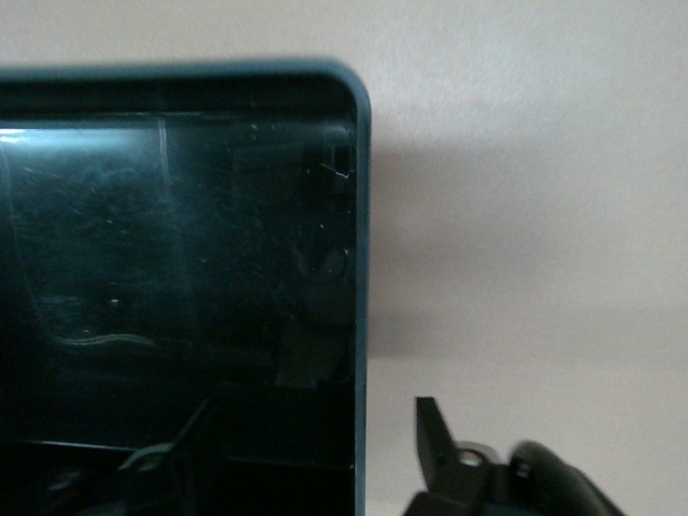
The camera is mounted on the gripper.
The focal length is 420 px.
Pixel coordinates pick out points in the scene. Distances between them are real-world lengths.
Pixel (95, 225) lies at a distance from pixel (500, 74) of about 0.22 meters.
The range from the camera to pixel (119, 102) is 0.19 meters.
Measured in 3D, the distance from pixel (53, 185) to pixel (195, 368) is 0.12 meters.
